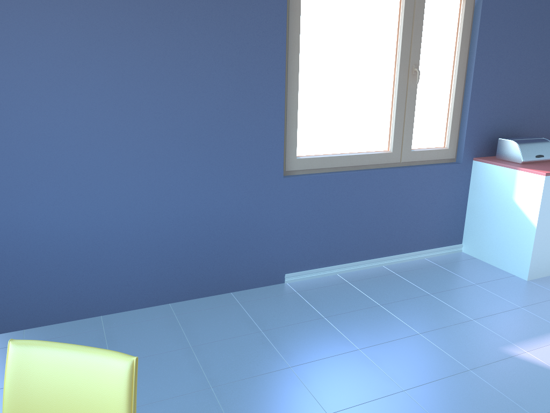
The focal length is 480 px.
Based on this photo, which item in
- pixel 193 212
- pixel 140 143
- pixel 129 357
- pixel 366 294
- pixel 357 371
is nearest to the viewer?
pixel 129 357

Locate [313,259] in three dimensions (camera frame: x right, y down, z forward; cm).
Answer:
(26, 36, 322)

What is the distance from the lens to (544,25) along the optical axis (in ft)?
11.6

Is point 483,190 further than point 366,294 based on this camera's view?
Yes

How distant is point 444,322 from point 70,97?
233cm

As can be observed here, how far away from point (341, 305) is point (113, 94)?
175 centimetres

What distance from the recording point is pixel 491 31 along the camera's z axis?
132 inches

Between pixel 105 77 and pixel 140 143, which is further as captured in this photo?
pixel 140 143

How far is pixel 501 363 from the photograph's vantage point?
7.63 ft

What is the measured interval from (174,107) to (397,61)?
153 centimetres

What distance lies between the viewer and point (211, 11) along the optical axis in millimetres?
2528

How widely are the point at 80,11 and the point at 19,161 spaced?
78 centimetres

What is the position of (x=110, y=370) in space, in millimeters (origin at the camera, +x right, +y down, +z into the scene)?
(-387, 387, 1124)

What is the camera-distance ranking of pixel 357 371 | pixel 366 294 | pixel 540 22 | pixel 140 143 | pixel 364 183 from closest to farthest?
pixel 357 371, pixel 140 143, pixel 366 294, pixel 364 183, pixel 540 22

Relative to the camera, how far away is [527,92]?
364 cm

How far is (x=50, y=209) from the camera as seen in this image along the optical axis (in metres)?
2.45

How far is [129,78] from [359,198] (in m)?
1.65

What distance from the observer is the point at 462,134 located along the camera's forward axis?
3523 mm

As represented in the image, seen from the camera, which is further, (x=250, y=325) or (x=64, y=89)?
(x=250, y=325)

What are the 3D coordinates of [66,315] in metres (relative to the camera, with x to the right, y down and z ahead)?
(-1.15, 0.60, 2.62)

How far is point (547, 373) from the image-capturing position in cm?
225

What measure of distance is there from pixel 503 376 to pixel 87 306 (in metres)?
2.17

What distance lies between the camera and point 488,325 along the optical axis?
2679 millimetres
